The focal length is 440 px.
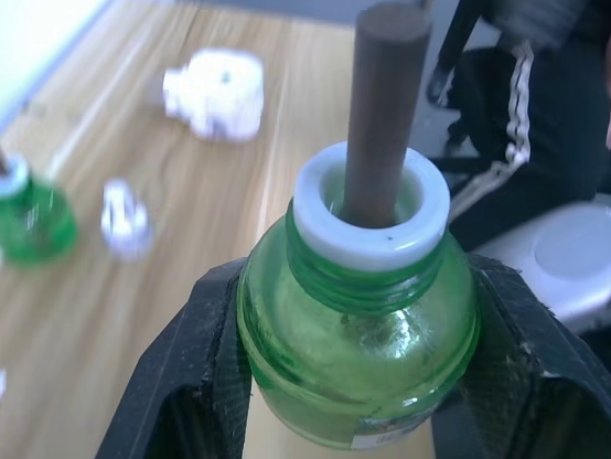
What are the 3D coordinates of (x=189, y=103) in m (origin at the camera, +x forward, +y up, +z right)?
(0.318, 0.092, -0.085)

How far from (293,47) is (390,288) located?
0.425m

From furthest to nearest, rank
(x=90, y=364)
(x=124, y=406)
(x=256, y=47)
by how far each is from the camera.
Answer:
(x=256, y=47) > (x=90, y=364) > (x=124, y=406)

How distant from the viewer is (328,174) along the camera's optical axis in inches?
2.55

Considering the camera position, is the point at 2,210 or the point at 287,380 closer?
the point at 287,380

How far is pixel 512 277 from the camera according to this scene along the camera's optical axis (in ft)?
0.242

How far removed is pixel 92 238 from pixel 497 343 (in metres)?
0.245

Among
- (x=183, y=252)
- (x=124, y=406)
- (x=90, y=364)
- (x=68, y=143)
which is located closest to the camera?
(x=124, y=406)

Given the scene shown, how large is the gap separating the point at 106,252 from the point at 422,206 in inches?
9.07

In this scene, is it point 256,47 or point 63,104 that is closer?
point 63,104

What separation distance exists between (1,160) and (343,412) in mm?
219

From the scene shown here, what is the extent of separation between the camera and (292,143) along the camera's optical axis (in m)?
0.338

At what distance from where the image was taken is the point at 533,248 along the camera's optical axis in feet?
1.059

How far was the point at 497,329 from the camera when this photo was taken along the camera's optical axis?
6.7cm

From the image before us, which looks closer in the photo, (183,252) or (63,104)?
(183,252)

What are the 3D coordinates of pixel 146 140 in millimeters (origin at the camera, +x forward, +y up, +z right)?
(320, 65, -116)

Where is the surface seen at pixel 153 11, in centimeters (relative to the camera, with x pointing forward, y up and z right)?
(45.5, 22.6, -15.8)

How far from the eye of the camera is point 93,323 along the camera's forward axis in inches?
8.71

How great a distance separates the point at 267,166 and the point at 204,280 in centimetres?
24.5

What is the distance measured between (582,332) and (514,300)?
29.2cm

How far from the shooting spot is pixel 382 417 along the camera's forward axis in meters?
0.066

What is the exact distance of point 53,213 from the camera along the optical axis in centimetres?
23.6

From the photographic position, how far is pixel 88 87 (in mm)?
354
